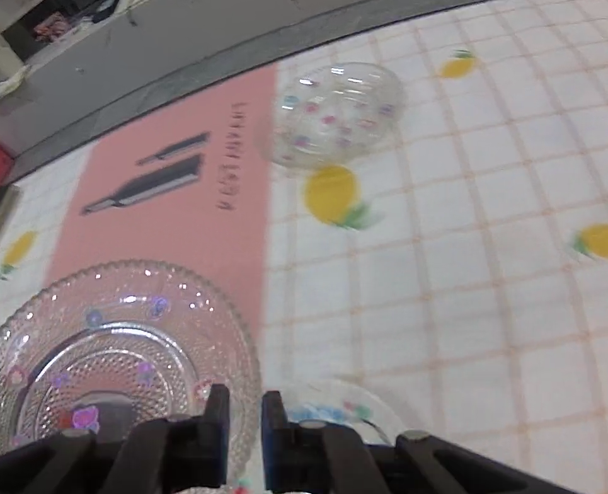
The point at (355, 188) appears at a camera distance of 38.8 cm.
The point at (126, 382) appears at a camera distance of 17.6 cm.
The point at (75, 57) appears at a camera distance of 152.2 cm.
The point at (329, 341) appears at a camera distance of 31.7 cm.
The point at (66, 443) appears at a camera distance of 7.5 cm.
